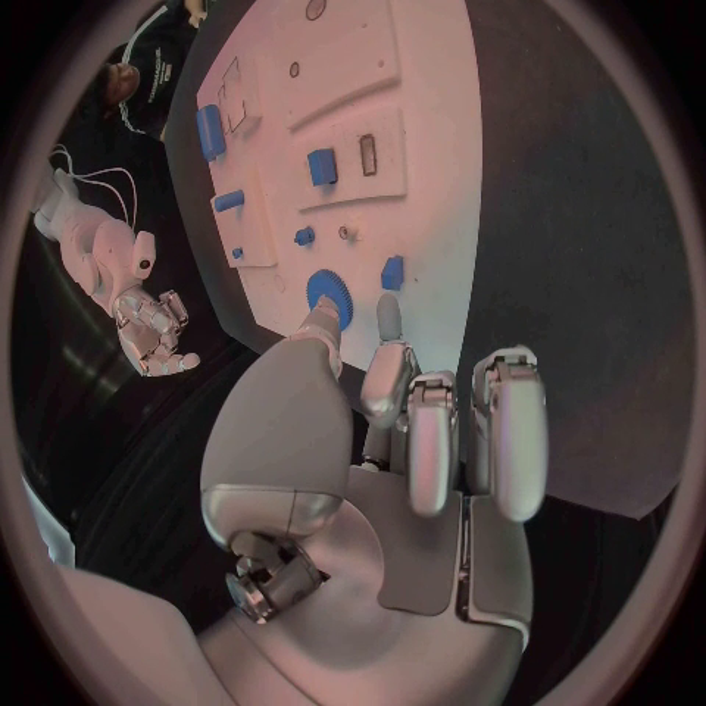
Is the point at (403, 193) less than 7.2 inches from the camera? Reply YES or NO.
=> YES.
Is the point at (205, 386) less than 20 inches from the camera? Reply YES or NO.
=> NO.
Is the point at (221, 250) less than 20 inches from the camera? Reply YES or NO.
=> YES.
